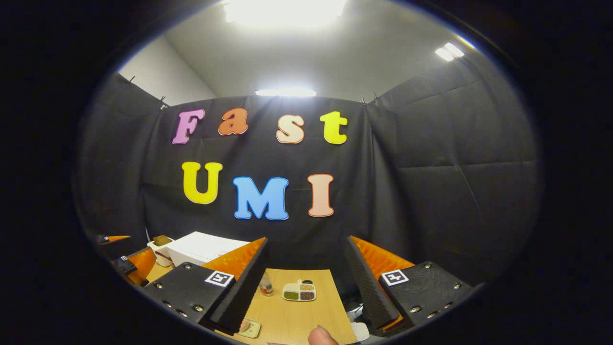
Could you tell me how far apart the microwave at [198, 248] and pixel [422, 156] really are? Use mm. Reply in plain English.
Looks like 1099 mm.

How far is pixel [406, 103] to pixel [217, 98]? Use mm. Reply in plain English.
Approximately 1302 mm.

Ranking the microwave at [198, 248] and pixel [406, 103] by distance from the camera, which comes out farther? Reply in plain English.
Pixel [406, 103] is deeper.

